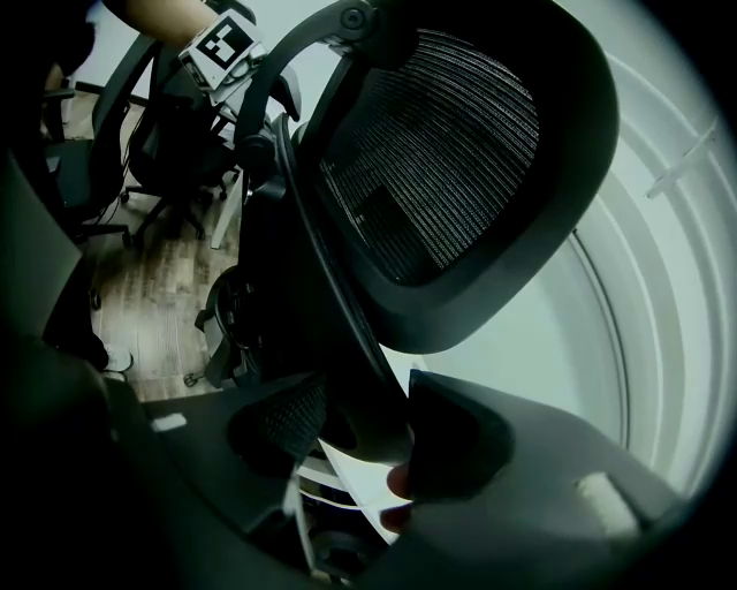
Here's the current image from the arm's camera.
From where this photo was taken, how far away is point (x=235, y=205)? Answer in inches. 28.9
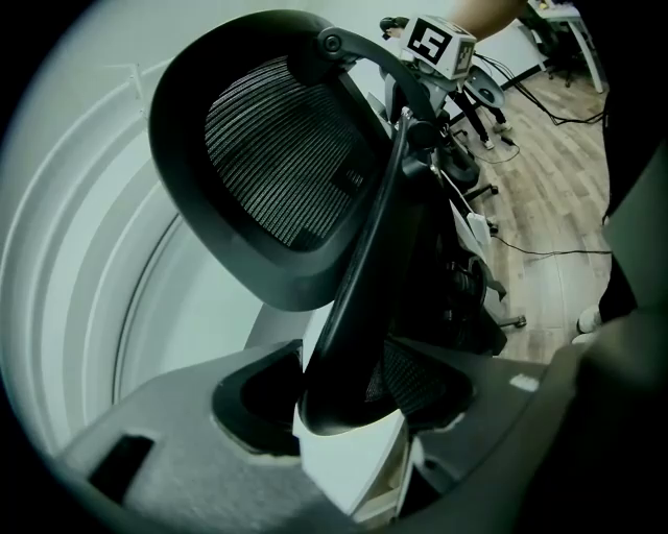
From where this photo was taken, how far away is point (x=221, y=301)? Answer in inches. 30.8
